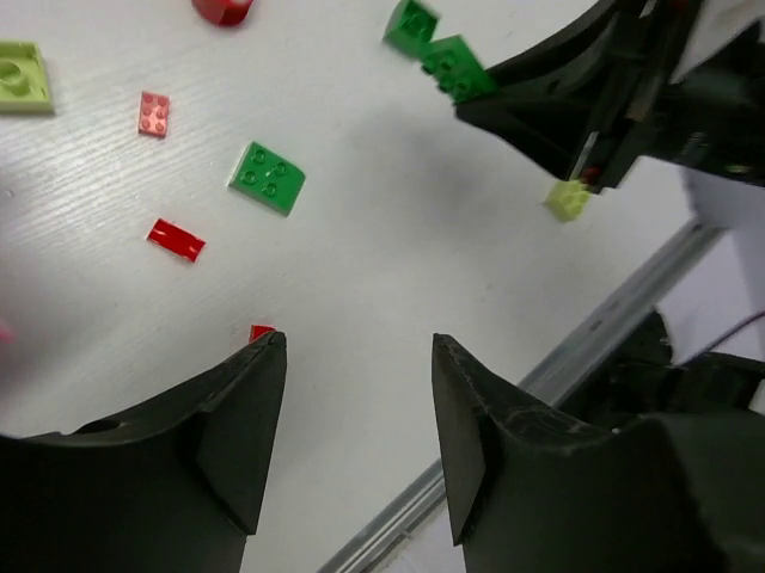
- Someone told to hand over the left one of the dark green brick seen at (x=267, y=178) and the lime brick seen at (x=25, y=92), as seen in this photo, gives the dark green brick seen at (x=267, y=178). Was that wrong?
- yes
- Would at least one of these be false in the camera view: 'the dark green brick seen at (x=267, y=178) is right of the gripper', 'the gripper is left of the dark green brick seen at (x=267, y=178)'?
- yes
- To slide the lime brick seen at (x=25, y=92) toward the centre of the photo, which side of it should you push on, right or left?
- left
